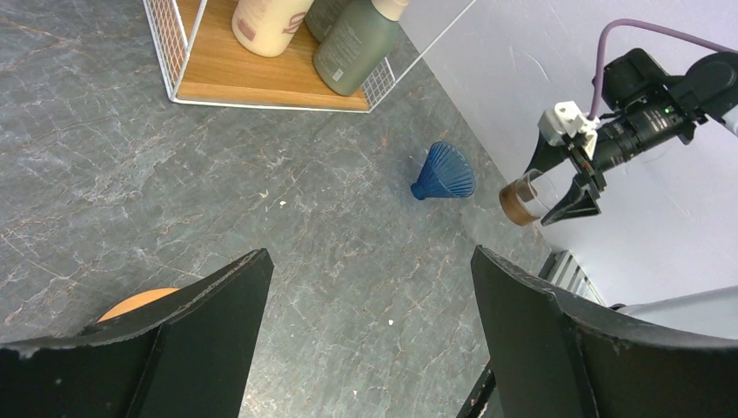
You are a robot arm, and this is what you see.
What is the depth gap between the gripper fingertips and the cream bottle at x=267, y=19, along the approach direction only, in metres?
0.401 m
Does the cream bottle at x=267, y=19 appear on the left or right relative to the tool tip?
left
